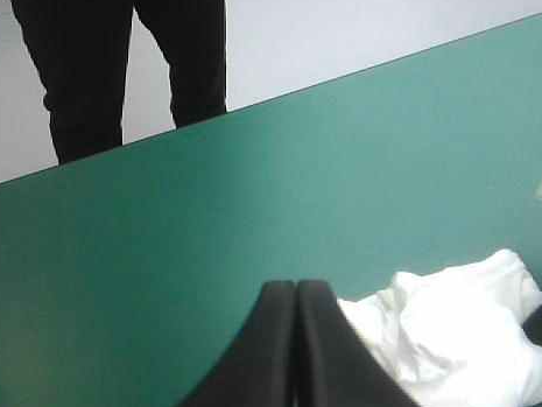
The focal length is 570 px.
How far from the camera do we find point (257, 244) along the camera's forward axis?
2.027 feet

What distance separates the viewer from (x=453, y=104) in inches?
27.25

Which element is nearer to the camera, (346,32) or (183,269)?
(183,269)

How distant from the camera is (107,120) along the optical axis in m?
1.16

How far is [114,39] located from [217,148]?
0.41 m

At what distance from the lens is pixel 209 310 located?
582mm

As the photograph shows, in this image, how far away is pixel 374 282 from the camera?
574 millimetres

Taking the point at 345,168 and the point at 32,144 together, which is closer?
the point at 345,168

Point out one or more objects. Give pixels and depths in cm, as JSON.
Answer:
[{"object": "T-shirt", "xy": [458, 344], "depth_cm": 48.3}]

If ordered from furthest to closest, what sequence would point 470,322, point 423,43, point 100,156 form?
point 423,43 → point 100,156 → point 470,322

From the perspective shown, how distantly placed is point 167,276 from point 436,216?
0.29m

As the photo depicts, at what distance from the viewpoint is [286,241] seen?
2.017ft

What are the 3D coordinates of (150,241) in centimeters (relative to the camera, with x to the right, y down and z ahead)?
(-13.0, 4.1, 63.7)

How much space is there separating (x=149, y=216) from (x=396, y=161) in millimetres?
287

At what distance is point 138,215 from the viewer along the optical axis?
0.66m

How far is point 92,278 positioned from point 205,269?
120mm

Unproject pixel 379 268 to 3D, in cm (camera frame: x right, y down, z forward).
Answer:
(11.0, 6.6, 58.3)

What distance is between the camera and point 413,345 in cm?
49.1
